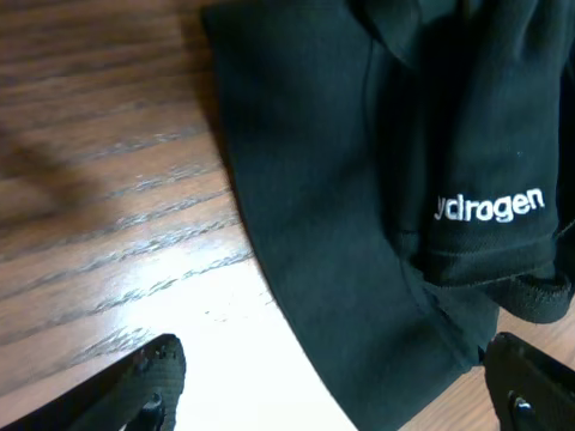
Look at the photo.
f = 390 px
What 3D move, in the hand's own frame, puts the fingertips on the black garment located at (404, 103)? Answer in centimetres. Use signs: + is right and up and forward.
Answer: 2.7, 4.5, 8.7
